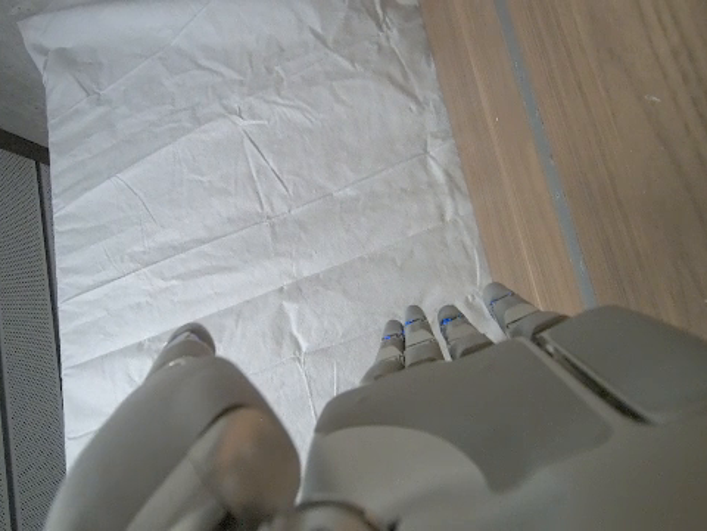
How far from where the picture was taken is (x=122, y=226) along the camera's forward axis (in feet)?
2.079

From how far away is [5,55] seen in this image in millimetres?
1035

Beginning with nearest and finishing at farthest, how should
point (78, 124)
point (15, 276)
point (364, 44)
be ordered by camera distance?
point (364, 44)
point (78, 124)
point (15, 276)

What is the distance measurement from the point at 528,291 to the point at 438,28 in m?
0.356

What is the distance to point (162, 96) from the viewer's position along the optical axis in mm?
656

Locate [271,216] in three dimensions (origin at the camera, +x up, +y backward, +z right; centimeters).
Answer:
(7.9, -57.7, -14.7)

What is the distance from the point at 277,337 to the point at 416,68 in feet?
1.529

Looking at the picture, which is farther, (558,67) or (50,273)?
(50,273)

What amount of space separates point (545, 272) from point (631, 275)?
4.38 inches

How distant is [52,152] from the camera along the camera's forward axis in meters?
0.710

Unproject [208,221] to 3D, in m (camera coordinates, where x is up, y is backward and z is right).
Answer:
(0.073, -0.596, -0.271)

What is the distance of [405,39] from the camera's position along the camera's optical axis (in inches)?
22.13

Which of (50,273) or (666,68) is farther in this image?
(50,273)

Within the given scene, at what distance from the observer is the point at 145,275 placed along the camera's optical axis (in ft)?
1.992

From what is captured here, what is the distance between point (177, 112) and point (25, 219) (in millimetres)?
1189

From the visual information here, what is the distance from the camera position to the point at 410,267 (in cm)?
51.9

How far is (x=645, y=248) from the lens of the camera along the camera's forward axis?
0.174m

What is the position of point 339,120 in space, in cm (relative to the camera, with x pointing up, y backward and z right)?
(22.7, -57.1, -2.6)

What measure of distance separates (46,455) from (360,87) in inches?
61.22

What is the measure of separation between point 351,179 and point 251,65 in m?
0.278

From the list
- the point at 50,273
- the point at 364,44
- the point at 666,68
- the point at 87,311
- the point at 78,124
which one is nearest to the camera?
the point at 666,68

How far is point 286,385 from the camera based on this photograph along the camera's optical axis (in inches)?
20.50

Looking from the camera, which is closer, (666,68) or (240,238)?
(666,68)
